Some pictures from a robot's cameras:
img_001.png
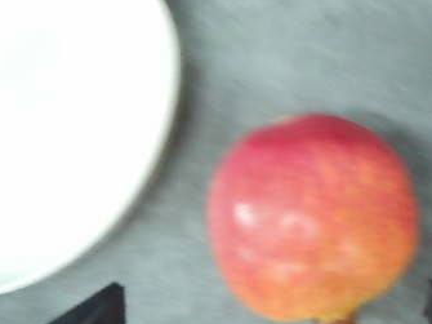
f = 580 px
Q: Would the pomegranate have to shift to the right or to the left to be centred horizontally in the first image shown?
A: left
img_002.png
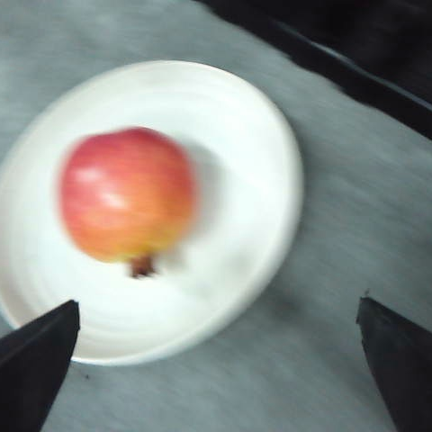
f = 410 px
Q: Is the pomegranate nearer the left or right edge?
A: left
